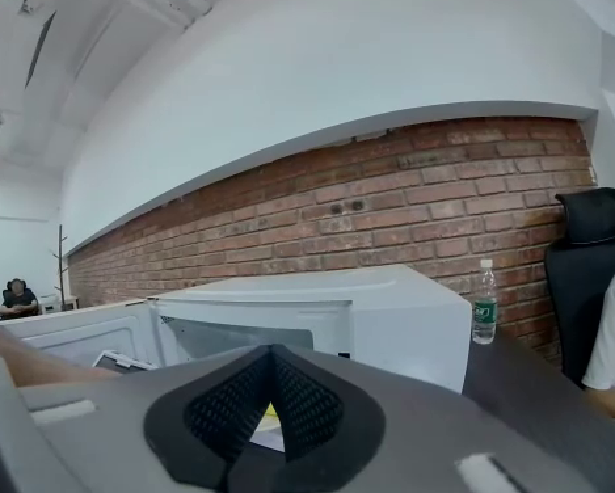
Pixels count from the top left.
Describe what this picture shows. A dark gripper is in front of an open white microwave on a dark table, with a clear bottle beside it, a brick and white wall behind, and people seated at the sides of the room.
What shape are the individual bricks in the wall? The bricks are rectangular.
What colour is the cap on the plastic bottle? The bottle's cap is white.
Tell me how far it is between the microwave seen at <380, 311> and the surface at <101, 269>. Use meters. No need to be exact. 2.42 m
